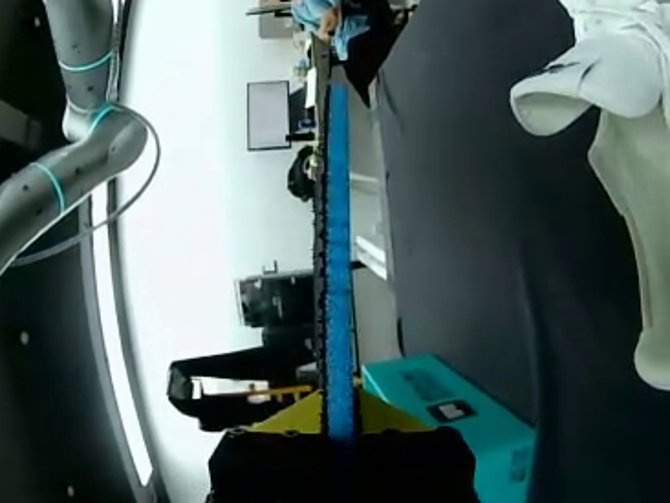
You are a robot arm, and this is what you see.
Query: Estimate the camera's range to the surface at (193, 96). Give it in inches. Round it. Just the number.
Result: 121
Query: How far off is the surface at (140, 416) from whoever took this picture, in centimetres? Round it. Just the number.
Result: 313
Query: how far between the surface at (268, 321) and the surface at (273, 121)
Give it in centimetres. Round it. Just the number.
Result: 160
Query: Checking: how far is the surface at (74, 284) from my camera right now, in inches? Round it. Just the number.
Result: 105
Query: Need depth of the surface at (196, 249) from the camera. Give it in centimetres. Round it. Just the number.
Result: 313
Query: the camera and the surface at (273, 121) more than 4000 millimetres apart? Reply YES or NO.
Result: NO.
